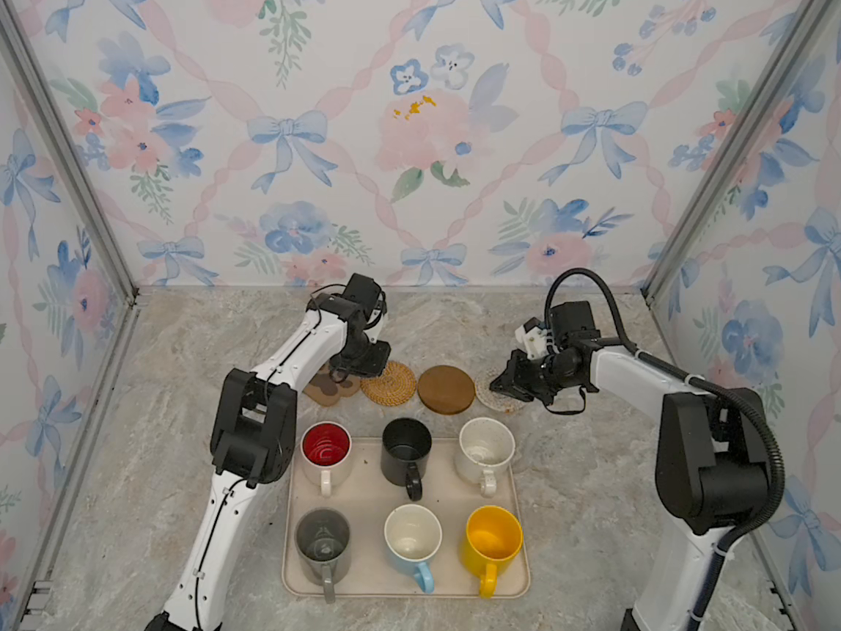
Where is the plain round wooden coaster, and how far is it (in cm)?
(444, 389), 105.9 cm
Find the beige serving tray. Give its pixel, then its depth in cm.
(365, 499), 92.4 cm
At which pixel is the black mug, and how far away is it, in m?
(405, 447), 0.963 m
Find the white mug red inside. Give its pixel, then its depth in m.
(325, 448), 0.953 m
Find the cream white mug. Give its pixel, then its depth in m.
(487, 448), 0.961 m
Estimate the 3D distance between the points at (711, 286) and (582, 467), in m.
0.444
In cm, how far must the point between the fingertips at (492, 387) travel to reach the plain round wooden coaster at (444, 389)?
9.8
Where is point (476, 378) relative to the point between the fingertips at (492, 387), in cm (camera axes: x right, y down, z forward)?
-1.3, -1.2, 7.8
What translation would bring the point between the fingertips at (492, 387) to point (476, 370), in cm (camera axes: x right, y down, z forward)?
-0.9, -2.7, 9.5
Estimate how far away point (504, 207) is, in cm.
110.9
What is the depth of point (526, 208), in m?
1.109
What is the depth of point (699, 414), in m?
0.549
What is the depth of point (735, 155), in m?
0.970
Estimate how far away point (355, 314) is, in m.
0.831
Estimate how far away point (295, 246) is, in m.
1.178
